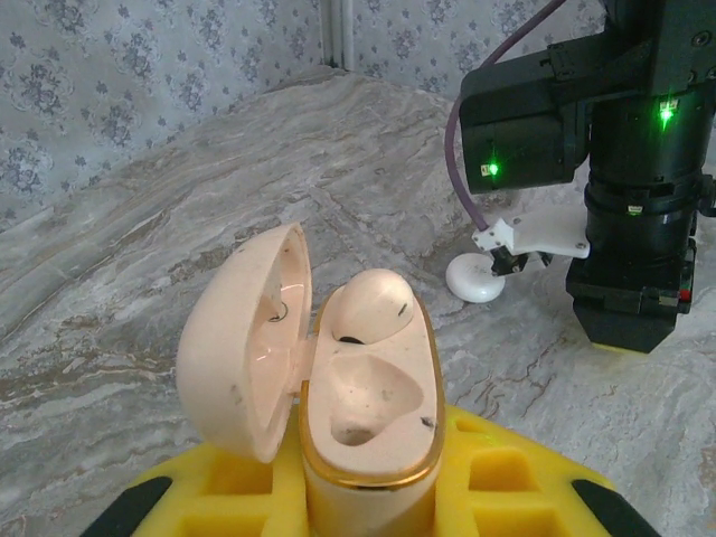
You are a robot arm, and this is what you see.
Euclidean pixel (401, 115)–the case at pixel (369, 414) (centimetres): 60.1
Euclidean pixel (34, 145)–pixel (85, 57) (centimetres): 11.0
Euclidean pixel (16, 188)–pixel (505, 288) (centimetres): 50.8
